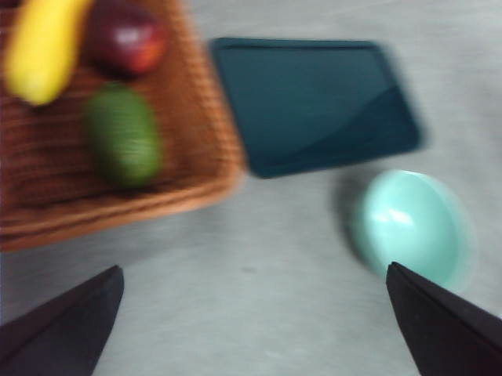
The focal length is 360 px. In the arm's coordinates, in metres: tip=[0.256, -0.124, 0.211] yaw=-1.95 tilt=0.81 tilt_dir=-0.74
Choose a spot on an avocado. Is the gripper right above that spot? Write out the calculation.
Avocado: at (119, 121)
Going straight down, the gripper lands at: (176, 308)
Offset right in the picture ≈ -0.060 m
Offset up in the picture ≈ 0.124 m
Picture right, in the arm's axes = (cos(yaw), sin(yaw)) = (cos(-1.95), sin(-1.95)) = (-0.370, -0.929)
Picture up, in the arm's axes = (-sin(yaw), cos(yaw)) = (0.929, -0.370)
Move = offset right · picture right + offset up · picture up = -0.060 · (-0.370, -0.929) + 0.124 · (0.929, -0.370) = (0.137, 0.010) m
New position = tip + move = (0.256, -0.124) + (0.137, 0.010) = (0.393, -0.114) m
Distance to move = √(0.137² + 0.010²) = 0.137 m
Lined up (within 0.02 m)? 0.137 ≥ 0.02, so no
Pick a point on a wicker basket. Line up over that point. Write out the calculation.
Wicker basket: at (55, 197)
Going straight down, the gripper lands at: (176, 308)
Offset right in the picture ≈ -0.100 m
Offset up in the picture ≈ 0.078 m
Picture right, in the arm's axes = (cos(yaw), sin(yaw)) = (cos(-1.95), sin(-1.95)) = (-0.370, -0.929)
Picture up, in the arm's axes = (-sin(yaw), cos(yaw)) = (0.929, -0.370)
Move = offset right · picture right + offset up · picture up = -0.100 · (-0.370, -0.929) + 0.078 · (0.929, -0.370) = (0.109, 0.064) m
New position = tip + move = (0.256, -0.124) + (0.109, 0.064) = (0.365, -0.060) m
Distance to move = √(0.109² + 0.064²) = 0.126 m
Already lined up (within 0.02 m)? 0.126 ≥ 0.02, so no
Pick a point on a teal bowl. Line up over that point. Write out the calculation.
Teal bowl: at (409, 222)
Going straight down, the gripper lands at: (176, 308)
Offset right in the picture ≈ 0.250 m
Offset up in the picture ≈ 0.095 m
Picture right, in the arm's axes = (cos(yaw), sin(yaw)) = (cos(-1.95), sin(-1.95)) = (-0.370, -0.929)
Picture up, in the arm's axes = (-sin(yaw), cos(yaw)) = (0.929, -0.370)
Move = offset right · picture right + offset up · picture up = 0.250 · (-0.370, -0.929) + 0.095 · (0.929, -0.370) = (-0.004, -0.267) m
New position = tip + move = (0.256, -0.124) + (-0.004, -0.267) = (0.252, -0.391) m
Distance to move = √((-0.004)² + (-0.267)²) = 0.267 m
Already lined up (within 0.02 m)? 0.267 ≥ 0.02, so no
